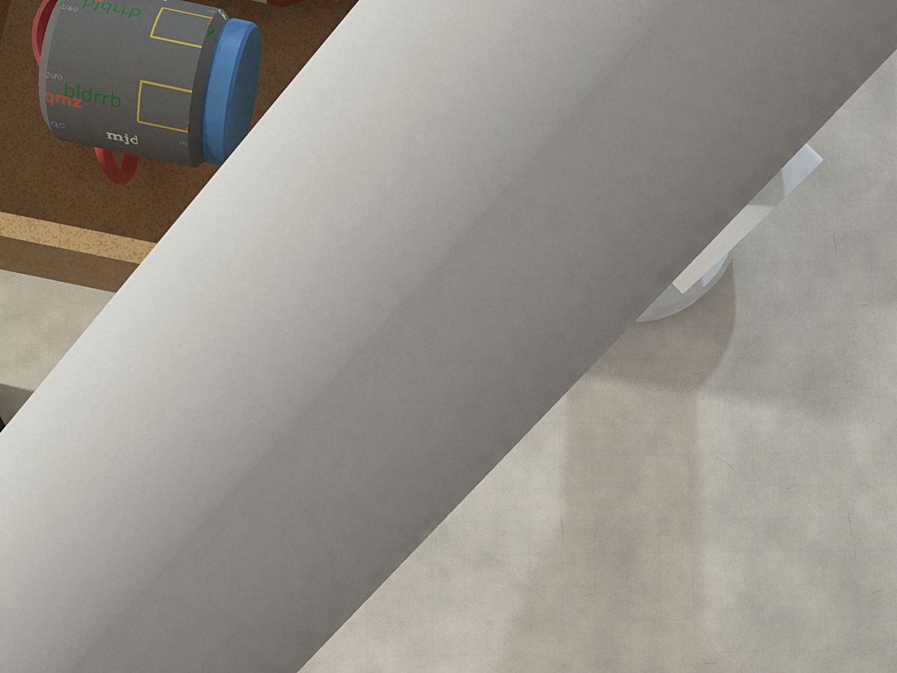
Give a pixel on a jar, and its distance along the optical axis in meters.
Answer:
(149, 78), 0.629 meters

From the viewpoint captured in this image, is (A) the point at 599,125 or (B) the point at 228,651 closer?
(A) the point at 599,125

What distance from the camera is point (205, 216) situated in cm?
21.4

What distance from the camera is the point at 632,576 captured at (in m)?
0.79

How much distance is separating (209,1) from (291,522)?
0.70 meters

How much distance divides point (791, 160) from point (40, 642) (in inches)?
18.98

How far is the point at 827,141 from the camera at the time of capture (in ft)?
2.71

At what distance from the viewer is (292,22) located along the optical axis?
32.97 inches

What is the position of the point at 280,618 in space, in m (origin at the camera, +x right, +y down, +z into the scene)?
(-0.030, 0.051, 0.220)

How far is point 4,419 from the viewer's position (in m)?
0.81

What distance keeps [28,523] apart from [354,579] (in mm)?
59

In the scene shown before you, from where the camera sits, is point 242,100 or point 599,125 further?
point 242,100

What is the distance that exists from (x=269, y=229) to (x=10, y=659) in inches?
3.57

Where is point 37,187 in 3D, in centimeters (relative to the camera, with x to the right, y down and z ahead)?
(-28.0, -10.2, 82.3)

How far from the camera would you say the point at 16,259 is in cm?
74.5

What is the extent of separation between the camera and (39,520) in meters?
0.21

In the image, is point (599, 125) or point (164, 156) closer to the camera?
point (599, 125)

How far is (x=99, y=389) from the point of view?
0.702 ft
